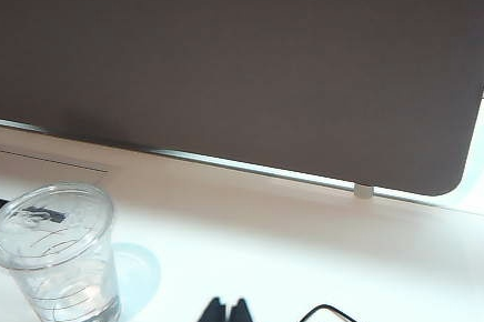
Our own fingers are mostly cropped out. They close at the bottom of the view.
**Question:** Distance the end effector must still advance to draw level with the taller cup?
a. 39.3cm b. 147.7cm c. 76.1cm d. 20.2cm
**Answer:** d. 20.2cm

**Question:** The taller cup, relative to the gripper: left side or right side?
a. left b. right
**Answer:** a. left

